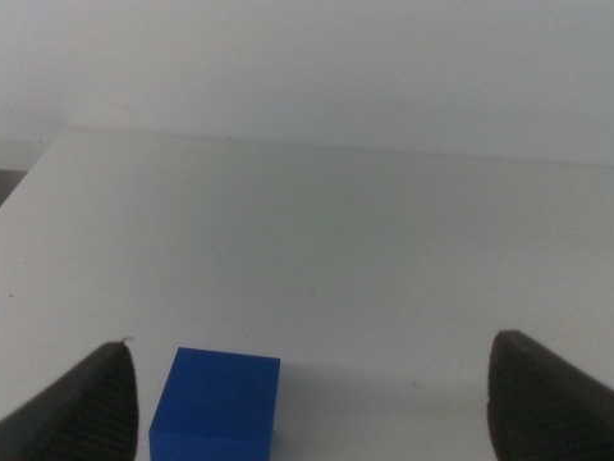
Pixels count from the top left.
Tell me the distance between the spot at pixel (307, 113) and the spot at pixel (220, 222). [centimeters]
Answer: 18.8cm
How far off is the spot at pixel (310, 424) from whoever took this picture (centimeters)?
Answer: 31.5cm
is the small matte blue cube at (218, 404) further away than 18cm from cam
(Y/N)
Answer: Y
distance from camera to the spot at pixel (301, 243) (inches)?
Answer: 18.1in
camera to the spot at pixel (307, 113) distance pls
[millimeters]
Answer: 608mm
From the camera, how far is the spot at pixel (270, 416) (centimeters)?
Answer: 25.5cm
